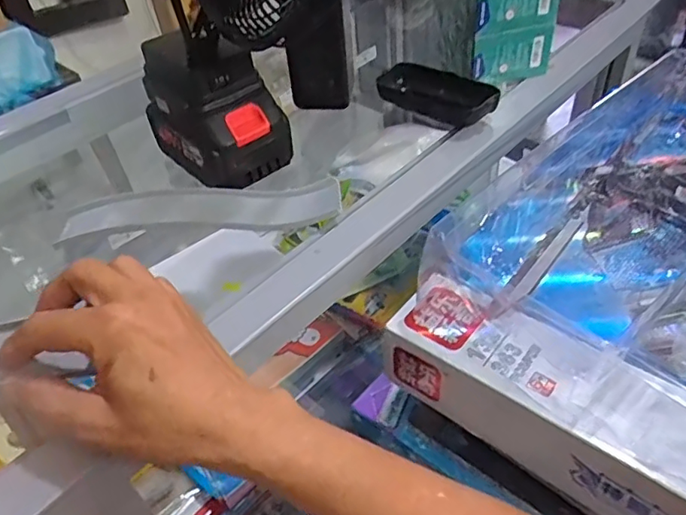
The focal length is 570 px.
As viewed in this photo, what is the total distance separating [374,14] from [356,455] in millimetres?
837

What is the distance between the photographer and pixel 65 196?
2554mm

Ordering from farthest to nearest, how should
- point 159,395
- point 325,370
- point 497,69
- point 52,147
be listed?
point 52,147
point 325,370
point 497,69
point 159,395

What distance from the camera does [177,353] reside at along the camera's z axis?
10.88 inches

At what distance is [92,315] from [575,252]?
35.2 centimetres

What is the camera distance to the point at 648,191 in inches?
19.27

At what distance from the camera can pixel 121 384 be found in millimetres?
262

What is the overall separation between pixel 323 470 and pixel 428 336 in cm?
15.7

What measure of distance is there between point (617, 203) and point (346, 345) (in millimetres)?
367

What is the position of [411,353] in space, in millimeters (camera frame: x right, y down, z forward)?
(50, 69, 410)

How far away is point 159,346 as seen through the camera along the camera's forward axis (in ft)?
0.892

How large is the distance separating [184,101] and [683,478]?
40.3 centimetres

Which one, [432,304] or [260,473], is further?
[432,304]

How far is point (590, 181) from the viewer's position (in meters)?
0.494

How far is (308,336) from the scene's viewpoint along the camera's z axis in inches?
27.24

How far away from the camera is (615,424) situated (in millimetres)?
337

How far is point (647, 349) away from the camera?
1.229ft

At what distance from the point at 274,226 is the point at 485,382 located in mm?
184

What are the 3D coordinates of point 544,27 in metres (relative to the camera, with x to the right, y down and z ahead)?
(0.189, -0.215, 0.526)

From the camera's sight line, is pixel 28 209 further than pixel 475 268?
Yes

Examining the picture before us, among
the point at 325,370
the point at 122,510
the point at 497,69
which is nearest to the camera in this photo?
the point at 122,510

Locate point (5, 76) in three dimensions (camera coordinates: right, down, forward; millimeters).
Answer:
(-1076, -577, 1817)

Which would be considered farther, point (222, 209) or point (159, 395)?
point (222, 209)
